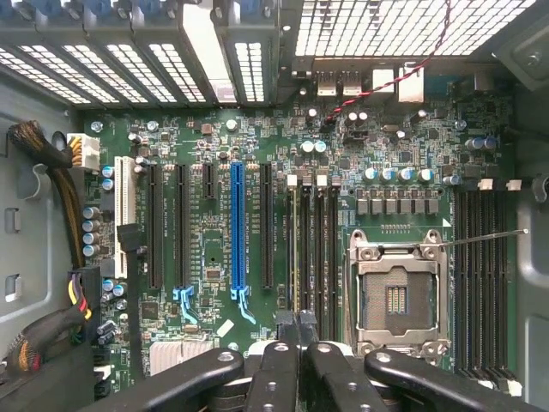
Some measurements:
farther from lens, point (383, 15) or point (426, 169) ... point (426, 169)
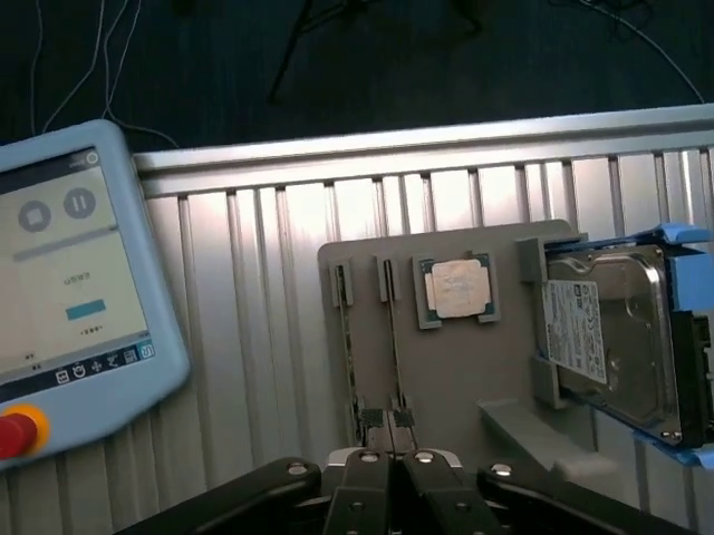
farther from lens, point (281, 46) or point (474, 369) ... point (281, 46)
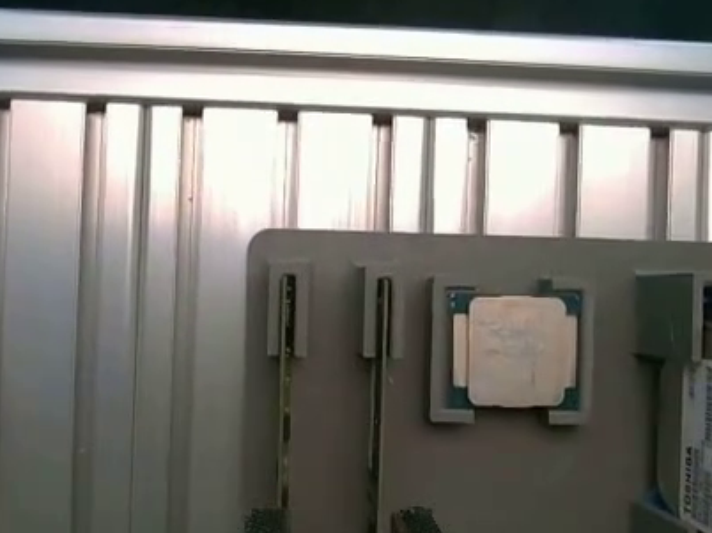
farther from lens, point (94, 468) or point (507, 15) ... point (507, 15)
